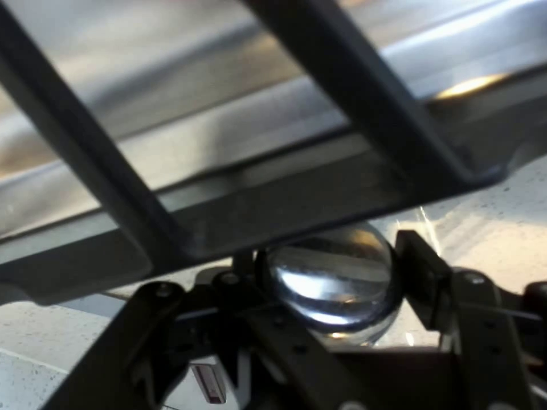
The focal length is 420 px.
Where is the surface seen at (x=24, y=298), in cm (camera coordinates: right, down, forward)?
(-7.8, 2.9, 12.6)

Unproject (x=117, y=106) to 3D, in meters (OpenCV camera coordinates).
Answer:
(-0.050, -0.031, 0.130)

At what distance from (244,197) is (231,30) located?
0.152 feet

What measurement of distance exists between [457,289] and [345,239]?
42mm

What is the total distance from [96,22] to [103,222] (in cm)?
5.7

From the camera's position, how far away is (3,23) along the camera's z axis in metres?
0.059

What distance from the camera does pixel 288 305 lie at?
0.140 meters

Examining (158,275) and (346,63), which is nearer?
(346,63)

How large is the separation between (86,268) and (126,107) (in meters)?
0.052

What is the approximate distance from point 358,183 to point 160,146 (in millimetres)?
67

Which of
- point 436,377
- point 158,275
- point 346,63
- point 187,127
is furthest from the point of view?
point 187,127

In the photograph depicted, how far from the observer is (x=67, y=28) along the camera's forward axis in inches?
4.39

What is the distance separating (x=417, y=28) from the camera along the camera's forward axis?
11.7 centimetres

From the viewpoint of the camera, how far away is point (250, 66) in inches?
4.81

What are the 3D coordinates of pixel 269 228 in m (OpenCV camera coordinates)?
(-0.001, 0.006, 0.108)

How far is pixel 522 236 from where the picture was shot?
215mm

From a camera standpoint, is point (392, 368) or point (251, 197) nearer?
point (392, 368)

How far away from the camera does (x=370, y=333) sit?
142 mm

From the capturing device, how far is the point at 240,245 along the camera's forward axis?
0.108 meters

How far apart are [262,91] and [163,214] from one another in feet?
0.168

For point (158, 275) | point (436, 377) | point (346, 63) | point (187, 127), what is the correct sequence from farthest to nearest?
point (187, 127) > point (158, 275) > point (436, 377) > point (346, 63)

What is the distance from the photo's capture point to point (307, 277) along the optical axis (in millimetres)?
141

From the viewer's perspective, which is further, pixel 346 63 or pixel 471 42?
pixel 471 42
